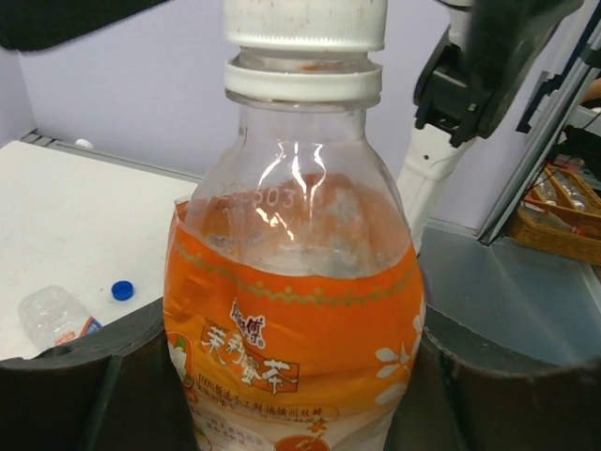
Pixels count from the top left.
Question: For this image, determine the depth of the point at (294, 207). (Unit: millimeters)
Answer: 74 mm

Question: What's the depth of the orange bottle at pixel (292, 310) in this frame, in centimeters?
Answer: 7.0 cm

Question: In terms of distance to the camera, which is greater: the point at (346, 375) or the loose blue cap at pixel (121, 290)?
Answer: the loose blue cap at pixel (121, 290)

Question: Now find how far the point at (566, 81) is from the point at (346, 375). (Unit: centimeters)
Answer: 77.1 cm

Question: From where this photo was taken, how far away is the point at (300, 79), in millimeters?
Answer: 71 mm

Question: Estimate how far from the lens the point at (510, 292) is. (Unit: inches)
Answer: 30.2 in

